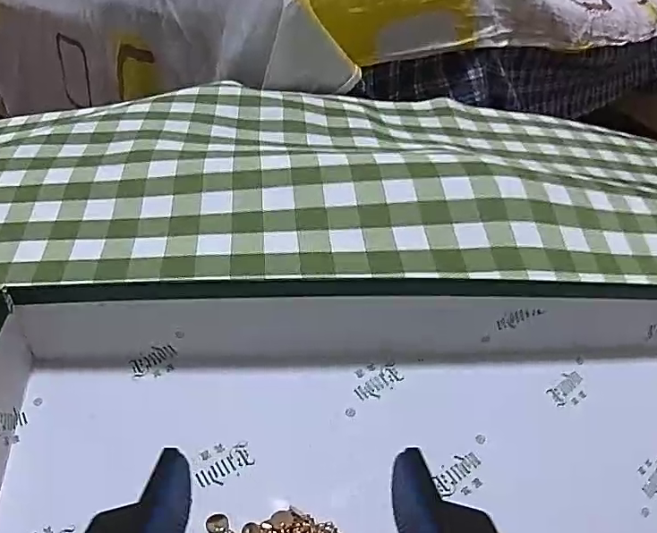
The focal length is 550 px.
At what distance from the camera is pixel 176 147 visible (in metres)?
0.287

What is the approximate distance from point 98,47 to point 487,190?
0.501 m

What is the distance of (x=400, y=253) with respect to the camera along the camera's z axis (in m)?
0.234

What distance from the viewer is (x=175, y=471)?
10.2cm

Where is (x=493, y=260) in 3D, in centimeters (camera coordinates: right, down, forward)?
(7.2, -0.4, 23.5)

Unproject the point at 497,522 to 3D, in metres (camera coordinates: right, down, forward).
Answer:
(0.051, 0.074, 0.144)

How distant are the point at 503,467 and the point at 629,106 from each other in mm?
1665

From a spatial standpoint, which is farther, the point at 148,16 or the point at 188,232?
the point at 148,16

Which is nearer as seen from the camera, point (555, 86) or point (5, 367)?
point (5, 367)

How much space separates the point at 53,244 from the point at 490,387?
7.53 inches

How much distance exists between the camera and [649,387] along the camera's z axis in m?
0.186

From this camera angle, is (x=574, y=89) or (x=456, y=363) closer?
(x=456, y=363)

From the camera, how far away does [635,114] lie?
145.9 centimetres

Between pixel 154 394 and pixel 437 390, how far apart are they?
0.307 ft

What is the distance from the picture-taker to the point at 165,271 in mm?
218

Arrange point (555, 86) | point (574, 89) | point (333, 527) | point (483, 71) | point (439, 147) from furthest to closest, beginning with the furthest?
point (574, 89)
point (555, 86)
point (483, 71)
point (439, 147)
point (333, 527)

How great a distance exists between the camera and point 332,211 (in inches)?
9.77

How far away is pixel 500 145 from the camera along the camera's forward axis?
0.364 m

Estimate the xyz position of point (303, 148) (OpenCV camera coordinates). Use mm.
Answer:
(-13, -63, 289)

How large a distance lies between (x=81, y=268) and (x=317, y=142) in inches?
6.27

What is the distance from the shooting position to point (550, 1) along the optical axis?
2.002 feet

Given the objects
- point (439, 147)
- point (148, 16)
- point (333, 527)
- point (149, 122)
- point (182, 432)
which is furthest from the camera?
point (148, 16)

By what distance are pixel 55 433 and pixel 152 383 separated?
0.120ft
